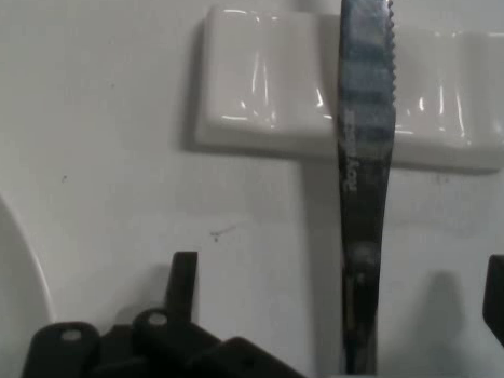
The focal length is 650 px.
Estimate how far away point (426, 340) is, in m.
0.20
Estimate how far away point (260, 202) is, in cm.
20.7
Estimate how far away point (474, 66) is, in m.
0.21
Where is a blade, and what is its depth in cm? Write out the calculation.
Pixel: (366, 116)
Endpoints: (338, 139), (393, 139)
Size in pixels = 393 − 338 = 55 px
True size ≈ 1.6 cm
Depth = focal length × true size / size in pixels = 650 × 1.6 / 55 = 18.9 cm
